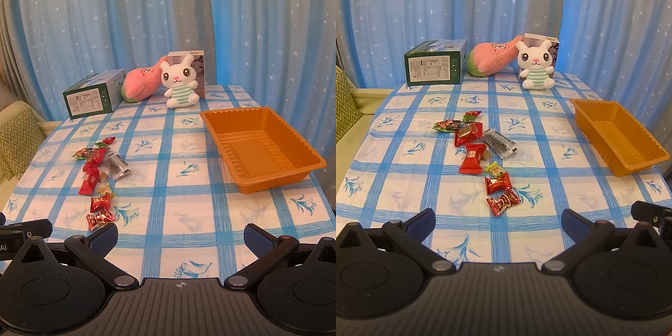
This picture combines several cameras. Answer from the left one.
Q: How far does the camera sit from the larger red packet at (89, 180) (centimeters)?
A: Looking through the camera, the larger red packet at (89, 180) is about 40.3 centimetres away.
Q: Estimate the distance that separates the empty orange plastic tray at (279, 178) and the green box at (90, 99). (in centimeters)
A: Going straight from the empty orange plastic tray at (279, 178) to the green box at (90, 99) covers 69.0 centimetres.
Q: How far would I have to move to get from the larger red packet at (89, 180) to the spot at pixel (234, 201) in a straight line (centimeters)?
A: The spot at pixel (234, 201) lies at a distance from the larger red packet at (89, 180) of about 30.6 centimetres.
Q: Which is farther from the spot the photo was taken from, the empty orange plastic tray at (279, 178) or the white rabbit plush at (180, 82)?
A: Given the empty orange plastic tray at (279, 178) and the white rabbit plush at (180, 82), the farther one from the lens is the white rabbit plush.
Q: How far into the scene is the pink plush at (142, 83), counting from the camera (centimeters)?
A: From the lens, the pink plush at (142, 83) is about 70.0 centimetres away.
